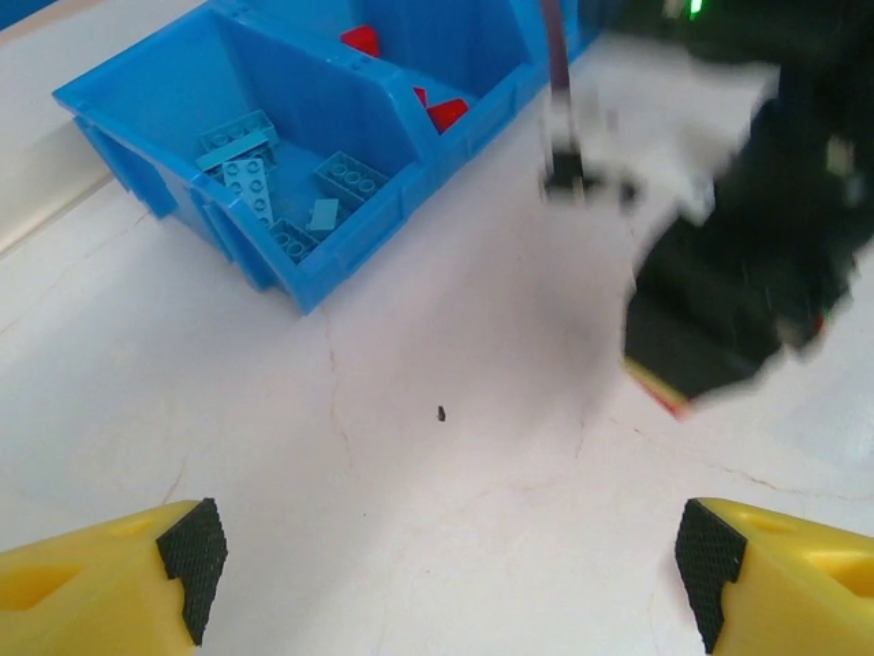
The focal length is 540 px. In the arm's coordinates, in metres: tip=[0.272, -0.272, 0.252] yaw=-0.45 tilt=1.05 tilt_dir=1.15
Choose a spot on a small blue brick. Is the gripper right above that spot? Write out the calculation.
Small blue brick: pixel (243, 174)
Spot straight below the gripper: (474, 637)
Offset right in the picture: about -0.170 m
Offset up in the picture: about 0.319 m
Picture right, in the arm's axes = (cos(yaw), sin(yaw)) = (cos(-0.45), sin(-0.45)) = (0.900, -0.435)
Picture up, in the arm's axes = (-sin(yaw), cos(yaw)) = (0.435, 0.900)
Move = offset right * picture right + offset up * picture up = -0.170 * (0.900, -0.435) + 0.319 * (0.435, 0.900) = (-0.014, 0.361) m
Target = tip + move = (0.272, -0.272) + (-0.014, 0.361) = (0.258, 0.089) m
Length of the move = sqrt((-0.014)^2 + 0.361^2) = 0.361 m
Lined up (within 0.02 m)? 0.361 >= 0.02, so no
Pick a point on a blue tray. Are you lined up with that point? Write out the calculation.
Blue tray: pixel (271, 58)
Spot straight below the gripper: (474, 637)
Offset right in the picture: about -0.146 m
Offset up in the picture: about 0.400 m
Picture right, in the arm's axes = (cos(yaw), sin(yaw)) = (cos(-0.45), sin(-0.45)) = (0.900, -0.435)
Picture up, in the arm's axes = (-sin(yaw), cos(yaw)) = (0.435, 0.900)
Move = offset right * picture right + offset up * picture up = -0.146 * (0.900, -0.435) + 0.400 * (0.435, 0.900) = (0.043, 0.424) m
Target = tip + move = (0.272, -0.272) + (0.043, 0.424) = (0.315, 0.152) m
Length of the move = sqrt(0.043^2 + 0.424^2) = 0.426 m
Lined up (within 0.02 m)? 0.426 >= 0.02, so no
